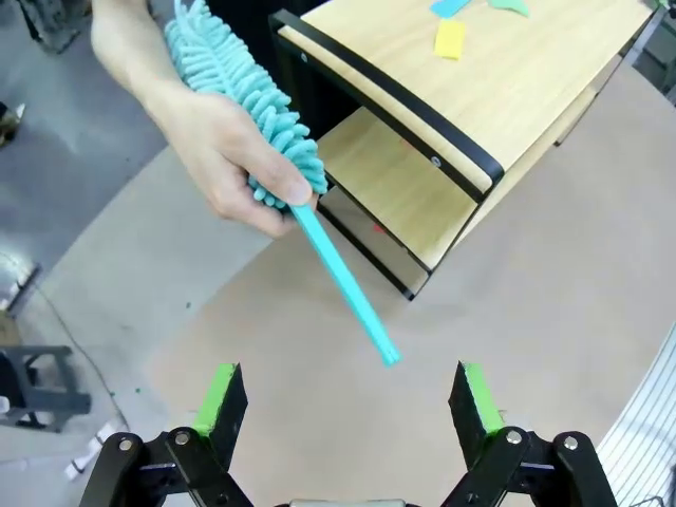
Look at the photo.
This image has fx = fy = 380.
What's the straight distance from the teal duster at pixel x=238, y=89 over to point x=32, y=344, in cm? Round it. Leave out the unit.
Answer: 196
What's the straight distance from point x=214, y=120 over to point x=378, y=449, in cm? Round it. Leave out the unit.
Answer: 45
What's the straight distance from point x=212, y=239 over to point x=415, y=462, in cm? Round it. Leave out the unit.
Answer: 128
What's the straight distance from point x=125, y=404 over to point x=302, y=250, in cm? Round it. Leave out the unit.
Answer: 130
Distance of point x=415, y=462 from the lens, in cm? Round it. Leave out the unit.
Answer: 47
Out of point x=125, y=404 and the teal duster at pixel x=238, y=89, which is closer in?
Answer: teal duster at pixel x=238, y=89
